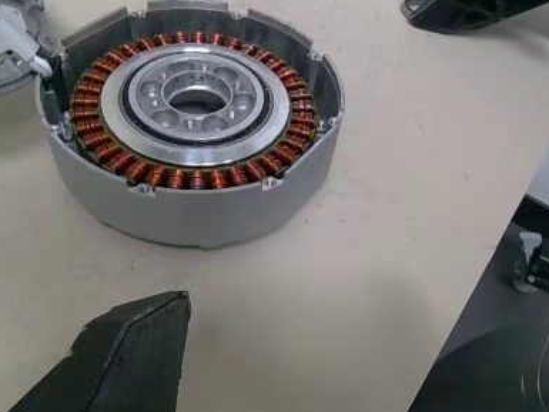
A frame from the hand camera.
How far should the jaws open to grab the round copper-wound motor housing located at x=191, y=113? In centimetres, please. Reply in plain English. The round copper-wound motor housing located at x=191, y=113 is roughly 8.8 cm across.
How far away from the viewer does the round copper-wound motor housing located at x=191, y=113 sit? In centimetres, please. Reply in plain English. The range from the camera to the round copper-wound motor housing located at x=191, y=113 is 17.6 cm.
